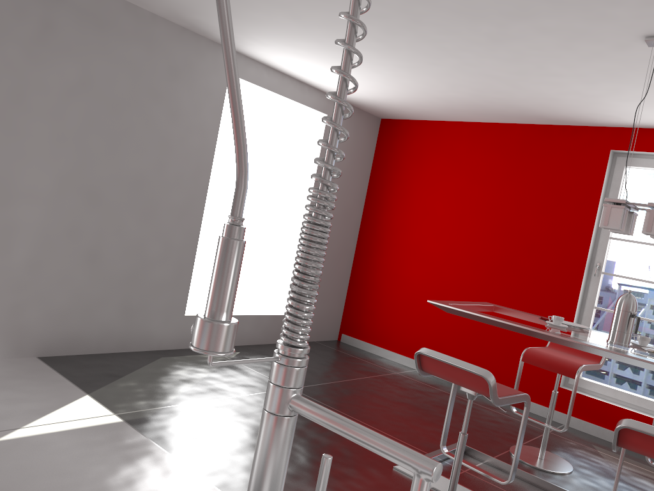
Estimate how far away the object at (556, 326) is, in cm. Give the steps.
Edges: (545, 323), (568, 327)
Physical span ~ 13.0 cm
Span in pixels = sqrt((568 - 545)**2 + (327 - 323)**2) = 23 px
Focal length ~ 570 px
Distance = focal length * physical span / span in pixels = 570 * 13.0 / 23 = 322.2 cm
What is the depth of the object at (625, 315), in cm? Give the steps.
Edges: (630, 290), (618, 346)
Physical span ~ 29.0 cm
Span in pixels = sqrt((630 - 618)**2 + (346 - 290)**2) = 57 px
Distance = focal length * physical span / span in pixels = 570 * 29.0 / 57 = 290.0 cm
